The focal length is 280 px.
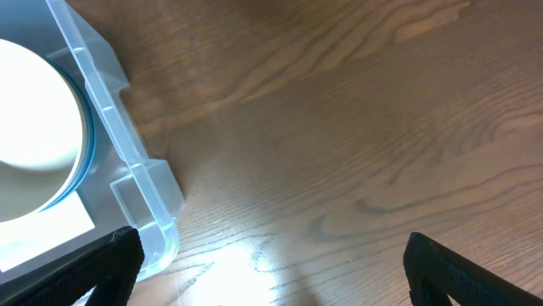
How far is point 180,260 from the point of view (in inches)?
14.16

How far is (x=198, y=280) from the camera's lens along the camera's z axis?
363 millimetres

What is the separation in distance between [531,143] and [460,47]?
17.2 centimetres

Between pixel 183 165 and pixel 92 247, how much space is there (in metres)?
0.28

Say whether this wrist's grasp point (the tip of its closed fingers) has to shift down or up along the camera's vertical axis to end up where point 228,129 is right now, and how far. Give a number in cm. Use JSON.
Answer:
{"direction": "up", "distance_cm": 6.4}

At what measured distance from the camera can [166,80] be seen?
1.137 feet

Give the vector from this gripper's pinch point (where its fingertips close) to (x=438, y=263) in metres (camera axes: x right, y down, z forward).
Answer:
(0.047, -0.004, -0.020)

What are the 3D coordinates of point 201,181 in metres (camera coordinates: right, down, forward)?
(-0.087, 0.038, 0.356)

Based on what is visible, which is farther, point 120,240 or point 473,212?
point 473,212

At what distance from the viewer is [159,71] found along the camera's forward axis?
1.133 feet

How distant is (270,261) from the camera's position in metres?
0.37

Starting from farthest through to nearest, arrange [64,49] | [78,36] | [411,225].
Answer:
1. [411,225]
2. [64,49]
3. [78,36]

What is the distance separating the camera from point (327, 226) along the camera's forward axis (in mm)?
372

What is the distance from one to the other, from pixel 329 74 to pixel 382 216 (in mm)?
205

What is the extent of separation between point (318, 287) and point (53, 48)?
456 mm

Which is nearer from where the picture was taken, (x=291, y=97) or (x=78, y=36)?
(x=78, y=36)

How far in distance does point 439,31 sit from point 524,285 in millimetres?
384

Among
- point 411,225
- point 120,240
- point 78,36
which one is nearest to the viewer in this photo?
point 120,240

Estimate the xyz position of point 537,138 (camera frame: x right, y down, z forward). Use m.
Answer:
(0.381, -0.018, 0.388)

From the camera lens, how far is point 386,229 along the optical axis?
37.8 centimetres

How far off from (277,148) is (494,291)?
1.009 feet

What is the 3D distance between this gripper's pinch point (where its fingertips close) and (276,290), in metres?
0.32

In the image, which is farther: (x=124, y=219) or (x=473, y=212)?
(x=473, y=212)

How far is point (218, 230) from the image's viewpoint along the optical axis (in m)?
0.36

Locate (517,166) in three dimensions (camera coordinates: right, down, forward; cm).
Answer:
(35.3, 2.0, 38.8)

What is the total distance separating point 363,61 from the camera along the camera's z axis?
36.4cm

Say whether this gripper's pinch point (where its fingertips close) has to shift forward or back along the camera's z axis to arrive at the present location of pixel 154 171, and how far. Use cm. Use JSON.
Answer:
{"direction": "forward", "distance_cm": 17.0}
